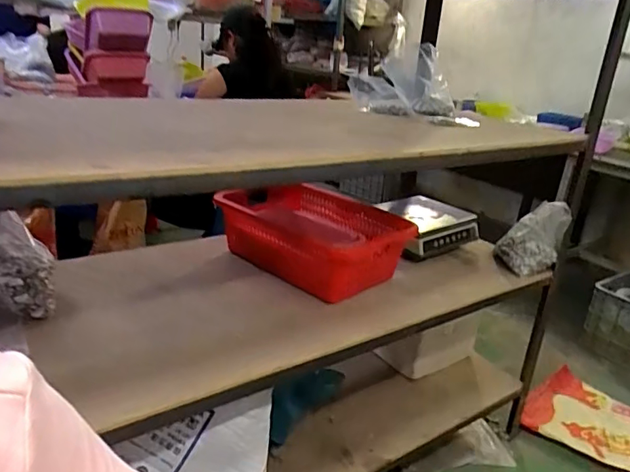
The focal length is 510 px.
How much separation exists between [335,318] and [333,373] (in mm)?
197

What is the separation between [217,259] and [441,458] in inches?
34.81

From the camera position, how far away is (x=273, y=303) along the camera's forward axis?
1142mm

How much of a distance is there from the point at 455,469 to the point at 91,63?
2.074 metres

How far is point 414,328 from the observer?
3.611 ft

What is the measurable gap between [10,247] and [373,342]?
784 millimetres

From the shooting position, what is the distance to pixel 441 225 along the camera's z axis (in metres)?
1.436

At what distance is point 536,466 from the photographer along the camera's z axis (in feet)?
5.060

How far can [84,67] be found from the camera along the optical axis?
2.249 meters

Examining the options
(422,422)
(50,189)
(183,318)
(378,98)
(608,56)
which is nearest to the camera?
(50,189)

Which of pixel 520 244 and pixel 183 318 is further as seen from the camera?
pixel 520 244

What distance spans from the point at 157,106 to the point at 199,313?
563mm

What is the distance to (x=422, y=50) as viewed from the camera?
143.5 centimetres

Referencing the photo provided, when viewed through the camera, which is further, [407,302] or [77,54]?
[77,54]

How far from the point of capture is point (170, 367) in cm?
92.0

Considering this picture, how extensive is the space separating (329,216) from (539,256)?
57.7cm

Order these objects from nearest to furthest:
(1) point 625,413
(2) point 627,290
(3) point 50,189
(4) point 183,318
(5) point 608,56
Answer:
(3) point 50,189
(4) point 183,318
(5) point 608,56
(1) point 625,413
(2) point 627,290

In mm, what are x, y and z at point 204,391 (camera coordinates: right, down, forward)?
(-186, 261, 864)

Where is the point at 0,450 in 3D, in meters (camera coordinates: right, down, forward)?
(-0.115, 0.078, 0.187)

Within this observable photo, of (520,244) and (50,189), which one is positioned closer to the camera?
(50,189)

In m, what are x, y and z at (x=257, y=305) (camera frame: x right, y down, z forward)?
(-0.126, 0.153, 1.125)

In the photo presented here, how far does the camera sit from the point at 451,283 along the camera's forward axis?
4.318ft

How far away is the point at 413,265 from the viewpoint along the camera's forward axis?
1.403 m
